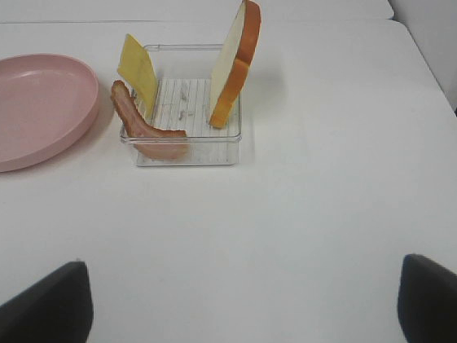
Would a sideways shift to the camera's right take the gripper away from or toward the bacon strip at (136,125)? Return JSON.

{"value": "away from"}

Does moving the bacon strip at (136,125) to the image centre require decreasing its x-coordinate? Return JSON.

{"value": "no"}

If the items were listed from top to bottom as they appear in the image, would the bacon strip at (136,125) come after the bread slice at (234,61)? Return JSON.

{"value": "yes"}

